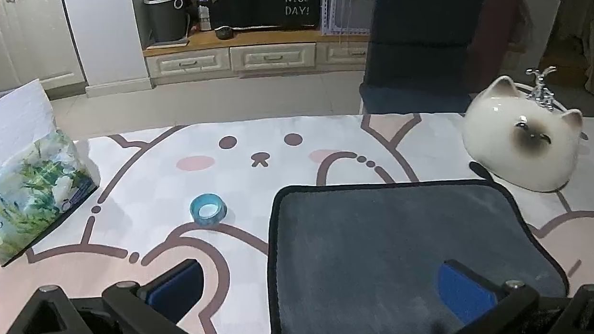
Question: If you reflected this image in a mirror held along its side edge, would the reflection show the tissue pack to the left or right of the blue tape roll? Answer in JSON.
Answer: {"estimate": "right"}

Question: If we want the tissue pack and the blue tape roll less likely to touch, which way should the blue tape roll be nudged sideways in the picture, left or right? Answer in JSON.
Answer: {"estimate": "right"}

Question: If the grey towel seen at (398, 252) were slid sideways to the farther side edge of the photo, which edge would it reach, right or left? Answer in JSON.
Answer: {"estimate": "left"}

